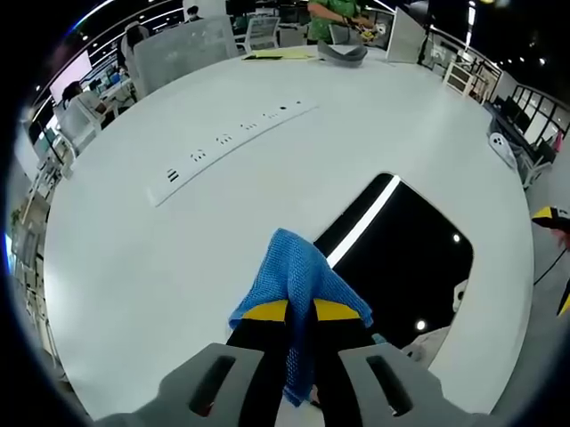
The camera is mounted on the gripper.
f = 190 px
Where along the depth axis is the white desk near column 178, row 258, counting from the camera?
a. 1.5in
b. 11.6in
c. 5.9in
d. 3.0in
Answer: c. 5.9in
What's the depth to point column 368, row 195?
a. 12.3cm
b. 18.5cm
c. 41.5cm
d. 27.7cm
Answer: b. 18.5cm
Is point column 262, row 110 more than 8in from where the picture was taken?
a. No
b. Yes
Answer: b. Yes
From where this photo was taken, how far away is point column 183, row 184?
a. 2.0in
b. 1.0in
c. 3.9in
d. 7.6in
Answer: d. 7.6in
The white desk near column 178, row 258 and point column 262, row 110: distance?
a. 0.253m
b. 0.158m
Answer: a. 0.253m
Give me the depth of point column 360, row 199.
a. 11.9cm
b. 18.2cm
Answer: b. 18.2cm
